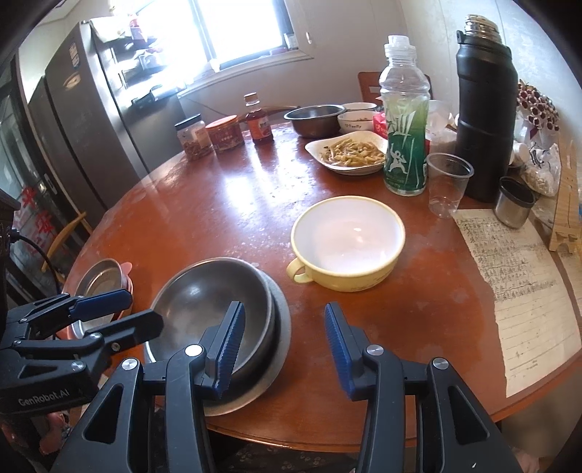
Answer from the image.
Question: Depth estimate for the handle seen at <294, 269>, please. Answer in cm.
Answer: Seen from the camera, the handle seen at <294, 269> lies at a depth of 20.6 cm.

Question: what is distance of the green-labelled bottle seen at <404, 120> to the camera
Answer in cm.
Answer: Looking through the camera, the green-labelled bottle seen at <404, 120> is about 21.8 cm away.

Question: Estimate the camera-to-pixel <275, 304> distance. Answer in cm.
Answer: Measured from the camera, pixel <275, 304> is 17.1 cm away.

